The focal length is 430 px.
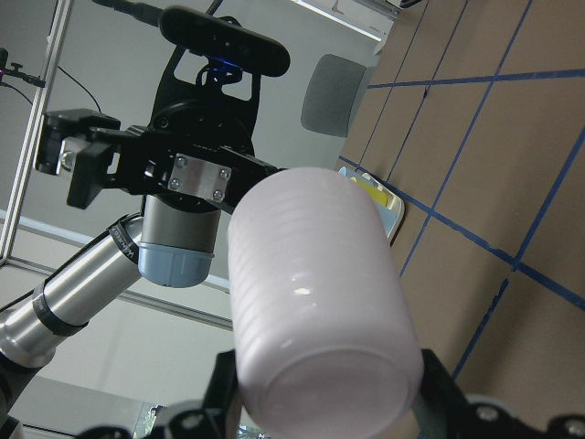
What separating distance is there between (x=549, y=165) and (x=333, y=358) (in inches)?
20.08

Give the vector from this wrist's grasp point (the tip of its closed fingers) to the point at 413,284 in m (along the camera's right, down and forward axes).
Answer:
(0.192, 0.054, 0.566)

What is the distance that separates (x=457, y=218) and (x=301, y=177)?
55.8 cm

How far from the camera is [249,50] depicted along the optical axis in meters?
0.282

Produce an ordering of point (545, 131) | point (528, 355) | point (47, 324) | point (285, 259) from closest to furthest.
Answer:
point (285, 259)
point (528, 355)
point (47, 324)
point (545, 131)

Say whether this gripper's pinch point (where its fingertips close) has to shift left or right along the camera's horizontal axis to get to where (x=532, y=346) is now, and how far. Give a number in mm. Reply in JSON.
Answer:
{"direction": "right", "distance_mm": 244}

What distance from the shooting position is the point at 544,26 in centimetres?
61.5

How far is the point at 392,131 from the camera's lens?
1.043 metres

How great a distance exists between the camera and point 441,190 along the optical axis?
0.742 m

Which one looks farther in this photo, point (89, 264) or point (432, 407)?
point (89, 264)

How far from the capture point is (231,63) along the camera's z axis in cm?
28.4

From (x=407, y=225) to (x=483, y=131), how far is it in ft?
0.734

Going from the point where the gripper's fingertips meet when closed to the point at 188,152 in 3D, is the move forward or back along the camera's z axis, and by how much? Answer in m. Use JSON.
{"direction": "forward", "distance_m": 0.097}

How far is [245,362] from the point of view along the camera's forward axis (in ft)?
0.419

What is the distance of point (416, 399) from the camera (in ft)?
0.498

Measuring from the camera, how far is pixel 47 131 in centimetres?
21.5

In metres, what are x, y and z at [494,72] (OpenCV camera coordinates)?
(0.331, -0.242, 0.700)

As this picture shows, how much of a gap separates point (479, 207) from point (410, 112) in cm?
42.1

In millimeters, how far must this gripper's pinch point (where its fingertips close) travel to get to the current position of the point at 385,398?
34

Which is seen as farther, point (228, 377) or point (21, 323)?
point (21, 323)

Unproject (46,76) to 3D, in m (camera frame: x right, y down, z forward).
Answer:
(-0.729, -0.420, 1.243)

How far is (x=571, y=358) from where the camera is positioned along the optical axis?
0.408 m

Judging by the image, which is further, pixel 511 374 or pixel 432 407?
pixel 511 374

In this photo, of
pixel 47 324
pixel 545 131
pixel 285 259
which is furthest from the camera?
pixel 545 131

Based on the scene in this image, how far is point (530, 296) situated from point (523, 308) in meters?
0.016

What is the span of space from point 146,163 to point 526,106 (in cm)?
55.4

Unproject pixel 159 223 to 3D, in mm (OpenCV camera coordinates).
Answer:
(-117, 4, 369)
